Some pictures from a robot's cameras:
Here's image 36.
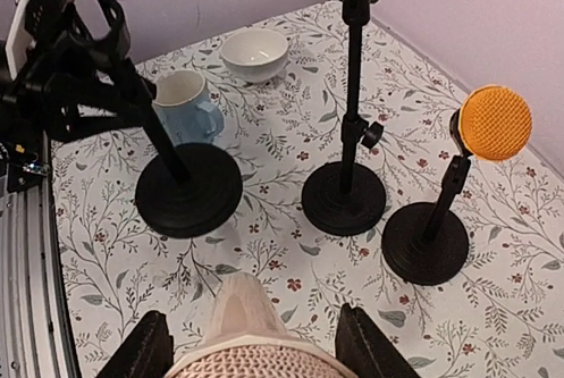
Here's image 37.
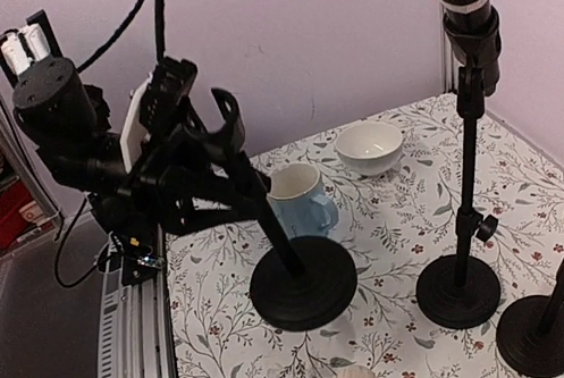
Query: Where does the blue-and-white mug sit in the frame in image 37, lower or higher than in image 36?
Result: Lower
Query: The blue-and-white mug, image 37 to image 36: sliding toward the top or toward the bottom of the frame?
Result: Toward the top
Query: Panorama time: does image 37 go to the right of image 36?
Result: No
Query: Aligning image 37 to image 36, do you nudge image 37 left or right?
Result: Left
